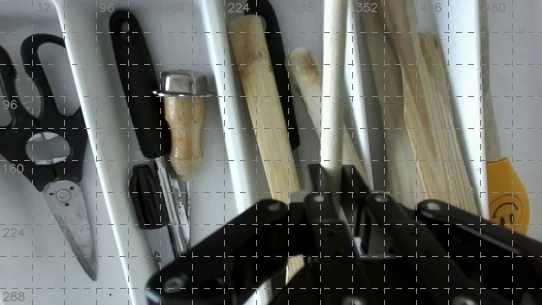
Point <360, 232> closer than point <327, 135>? Yes
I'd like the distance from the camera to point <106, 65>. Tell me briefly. Looks like 23.4 centimeters.
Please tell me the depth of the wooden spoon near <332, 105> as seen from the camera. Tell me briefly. It's about 16.0 centimeters away.
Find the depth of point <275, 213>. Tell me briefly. 11.6 centimeters.
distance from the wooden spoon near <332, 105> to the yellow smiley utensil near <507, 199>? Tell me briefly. About 22.7 centimeters, straight-line.
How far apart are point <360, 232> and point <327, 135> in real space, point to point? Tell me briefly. approx 5.3 centimeters
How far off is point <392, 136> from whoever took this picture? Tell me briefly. Close to 24.9 centimeters.
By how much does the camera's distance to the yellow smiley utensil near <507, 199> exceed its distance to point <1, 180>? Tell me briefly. 4.7 centimeters, approximately.
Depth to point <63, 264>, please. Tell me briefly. Point <63, 264> sits about 26.5 centimeters away.
